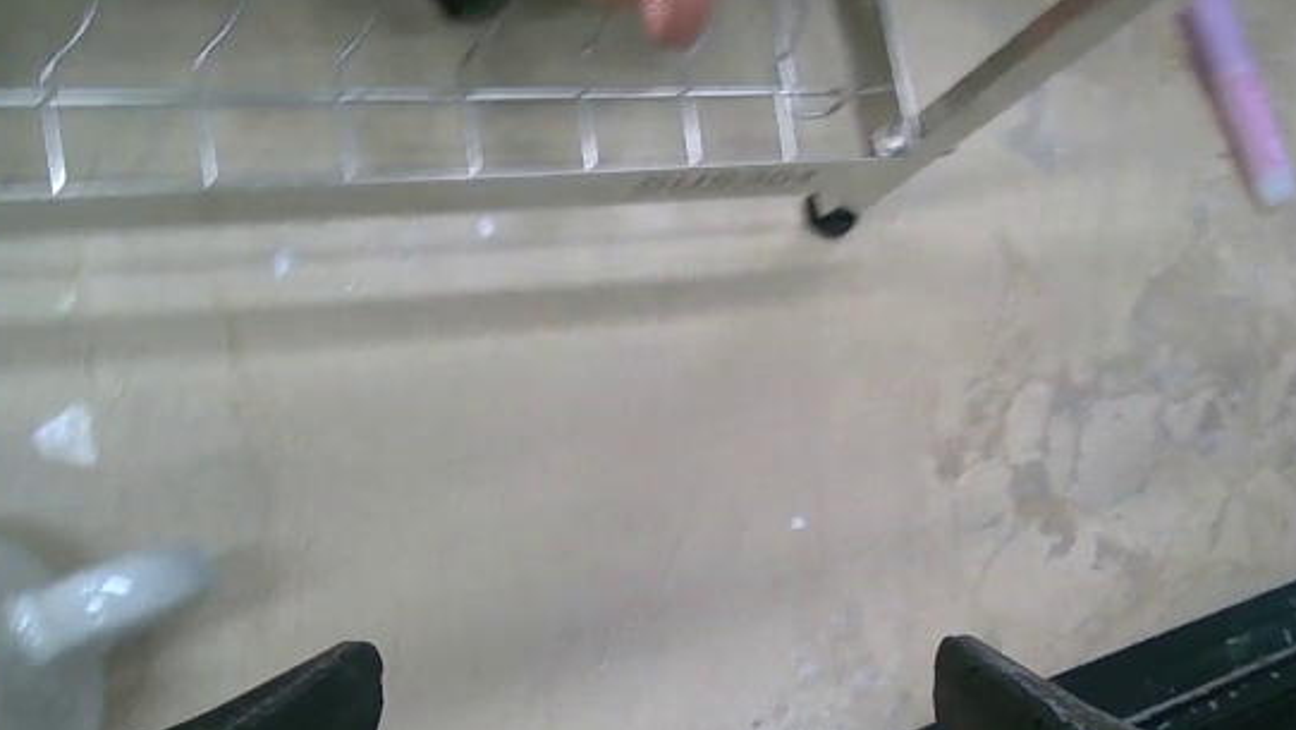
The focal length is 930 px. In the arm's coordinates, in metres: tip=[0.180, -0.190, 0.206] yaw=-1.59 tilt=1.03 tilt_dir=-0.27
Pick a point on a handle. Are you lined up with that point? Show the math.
Handle: at (87, 611)
Going straight down, the gripper lands at: (466, 647)
Gap right in the picture ≈ -0.100 m
Gap up in the picture ≈ 0.010 m
Picture right, in the arm's axes = (cos(yaw), sin(yaw)) = (cos(-1.59), sin(-1.59)) = (-0.019, -1.000)
Picture up, in the arm's axes = (-sin(yaw), cos(yaw)) = (1.000, -0.019)
Move = gap right × picture right + gap up × picture up = -0.100 × (-0.019, -1.000) + 0.010 × (1.000, -0.019) = (0.012, 0.100) m
Target = tip + move = (0.180, -0.190) + (0.012, 0.100) = (0.192, -0.090) m
Distance to move = √(0.012² + 0.100²) = 0.101 m
Lined up (within 0.02 m)? 0.101 ≥ 0.02, so no
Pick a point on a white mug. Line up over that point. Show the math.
White mug: at (22, 637)
Going straight down, the gripper lands at: (466, 647)
Gap right in the picture ≈ -0.112 m
Gap up in the picture ≈ 0.004 m
Picture right, in the arm's axes = (cos(yaw), sin(yaw)) = (cos(-1.59), sin(-1.59)) = (-0.019, -1.000)
Picture up, in the arm's axes = (-sin(yaw), cos(yaw)) = (1.000, -0.019)
Move = gap right × picture right + gap up × picture up = -0.112 × (-0.019, -1.000) + 0.004 × (1.000, -0.019) = (0.006, 0.112) m
Target = tip + move = (0.180, -0.190) + (0.006, 0.112) = (0.186, -0.078) m
Distance to move = √(0.006² + 0.112²) = 0.112 m
Already lined up (within 0.02 m)? 0.112 ≥ 0.02, so no
